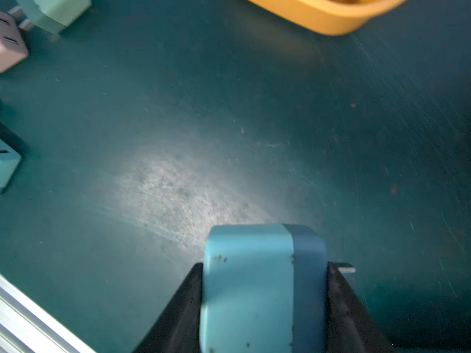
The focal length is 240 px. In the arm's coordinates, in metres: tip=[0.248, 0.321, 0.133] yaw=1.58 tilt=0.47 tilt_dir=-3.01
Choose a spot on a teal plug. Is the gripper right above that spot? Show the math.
Teal plug: pixel (247, 293)
Going straight down, the gripper lands at: (267, 284)
Offset right in the picture ≈ -0.007 m
Offset up in the picture ≈ 0.002 m
Picture right, in the arm's axes = (cos(yaw), sin(yaw)) = (cos(1.58), sin(1.58)) = (-0.009, 1.000)
Picture up, in the arm's axes = (-sin(yaw), cos(yaw)) = (-1.000, -0.009)
Move = offset right × picture right + offset up × picture up = -0.007 × (-0.009, 1.000) + 0.002 × (-1.000, -0.009) = (-0.002, -0.007) m
Target = tip + move = (0.248, 0.321) + (-0.002, -0.007) = (0.246, 0.314) m
Length of the move = √((-0.002)² + (-0.007)²) = 0.007 m
Lined up (within 0.02 m)? 0.007 < 0.02, so yes
